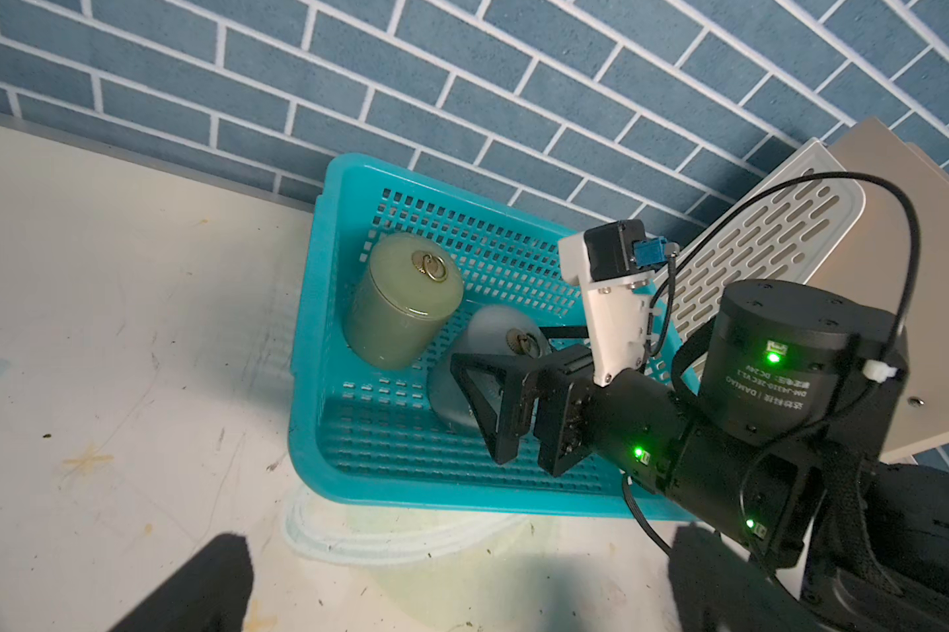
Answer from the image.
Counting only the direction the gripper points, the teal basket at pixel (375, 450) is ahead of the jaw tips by 19 cm.
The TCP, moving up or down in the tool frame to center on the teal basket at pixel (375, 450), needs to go 18 cm down.
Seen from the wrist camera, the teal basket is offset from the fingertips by 7 cm left.
